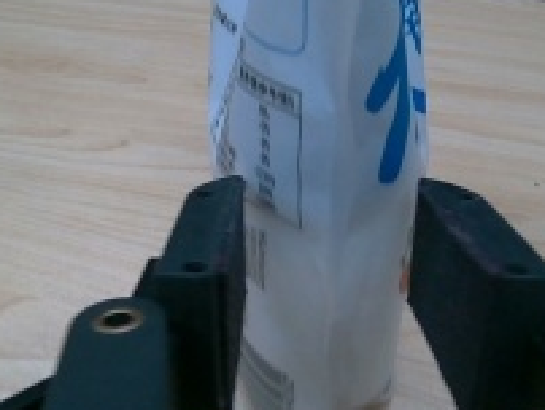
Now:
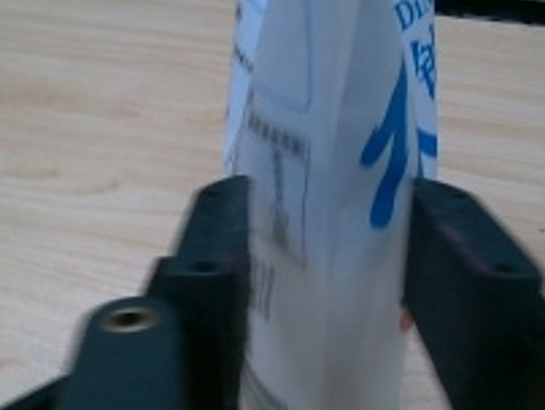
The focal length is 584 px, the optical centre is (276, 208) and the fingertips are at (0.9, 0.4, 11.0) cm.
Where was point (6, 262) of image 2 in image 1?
[21, 211]
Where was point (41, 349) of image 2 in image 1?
[54, 287]
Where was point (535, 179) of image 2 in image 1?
[531, 138]
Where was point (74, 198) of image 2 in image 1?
[85, 154]
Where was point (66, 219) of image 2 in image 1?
[77, 173]
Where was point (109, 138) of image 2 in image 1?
[118, 101]
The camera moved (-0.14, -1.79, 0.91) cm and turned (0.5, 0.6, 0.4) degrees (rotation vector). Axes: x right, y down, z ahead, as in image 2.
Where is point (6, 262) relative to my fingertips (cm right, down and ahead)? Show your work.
In image 1: (21, 211)
Lens distortion: small
Without the rotation = (21, 211) rotated by (-0.5, -0.6, -0.4) degrees = (14, 218)
Disparity in y = 218 - 262 = -44 px
Pixels from centre = 218 - 208 = 10 px
Depth = (focal length * move down - pixels from centre * move ahead) / disparity = (584 * (-1.79) - 10 * 0.91) / (-44) = (-1045.36 - 9.1) / (-44) = -1054.46 / (-44) = 24.0 cm
Right of the camera = (x - centre x) * depth / focal length = (6 - 276) * 24.0 / 584 = -11.1 cm
Down from the camera = (y - centre y) * depth / focal length = (262 - 208) * 24.0 / 584 = 2.2 cm
Offset = (right, down, depth) - fingertips = (-11.1, 2.2, 24.0) - (0.9, 0.4, 11.0) = (-12.0, 1.8, 13.0) cm
Would the fingertips close on that exact spot? no
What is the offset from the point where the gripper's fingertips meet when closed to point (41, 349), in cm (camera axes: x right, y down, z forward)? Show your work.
In image 1: (54, 287)
Lens distortion: small
Without the rotation = (54, 287) rotated by (-0.5, -0.6, -0.4) degrees = (47, 294)
Disparity in y = 294 - 349 = -55 px
Pixels from centre = 294 - 208 = 86 px
Depth = (focal length * move down - pixels from centre * move ahead) / disparity = (584 * (-1.79) - 86 * 0.91) / (-55) = (-1045.36 - 78.26) / (-55) = -1123.62 / (-55) = 20.4 cm
Right of the camera = (x - centre x) * depth / focal length = (41 - 276) * 20.4 / 584 = -8.2 cm
Down from the camera = (y - centre y) * depth / focal length = (349 - 208) * 20.4 / 584 = 4.9 cm
Offset = (right, down, depth) - fingertips = (-8.2, 4.9, 20.4) - (0.9, 0.4, 11.0) = (-9.1, 4.5, 9.4) cm
Would the fingertips close on that exact spot? no
